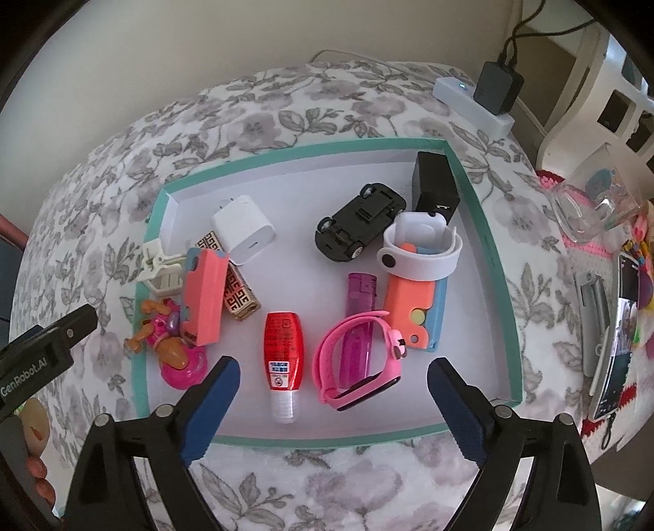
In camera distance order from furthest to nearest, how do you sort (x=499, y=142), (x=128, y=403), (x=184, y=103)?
(x=184, y=103)
(x=499, y=142)
(x=128, y=403)

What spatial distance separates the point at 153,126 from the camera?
1.030 feet

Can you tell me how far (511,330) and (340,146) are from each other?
0.21 m

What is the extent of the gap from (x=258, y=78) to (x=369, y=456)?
0.53m

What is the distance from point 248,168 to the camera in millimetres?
212

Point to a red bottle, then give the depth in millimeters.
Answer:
(282, 355), 156 millimeters

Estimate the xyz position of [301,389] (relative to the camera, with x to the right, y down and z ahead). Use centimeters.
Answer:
(-2.1, 7.3, 16.8)

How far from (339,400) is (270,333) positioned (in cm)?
6.3

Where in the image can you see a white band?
(421, 248)

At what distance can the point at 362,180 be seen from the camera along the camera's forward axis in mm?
215

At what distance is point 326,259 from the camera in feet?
0.64

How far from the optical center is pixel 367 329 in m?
0.17

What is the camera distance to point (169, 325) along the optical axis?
0.16 meters

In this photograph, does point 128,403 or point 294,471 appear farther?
point 128,403

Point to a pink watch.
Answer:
(360, 364)

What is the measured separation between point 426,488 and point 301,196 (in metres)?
0.27

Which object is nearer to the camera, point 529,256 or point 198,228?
point 529,256

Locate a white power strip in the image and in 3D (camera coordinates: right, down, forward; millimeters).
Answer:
[470, 103], at (177, -233, 218)

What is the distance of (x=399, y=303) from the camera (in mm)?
157

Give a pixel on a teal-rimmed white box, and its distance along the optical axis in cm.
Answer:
(495, 261), 15.8 cm

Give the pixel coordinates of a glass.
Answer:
(593, 212)

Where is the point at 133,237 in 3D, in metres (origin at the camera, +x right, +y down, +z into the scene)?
(-0.241, -0.061, 0.233)

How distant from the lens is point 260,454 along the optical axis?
0.512 ft
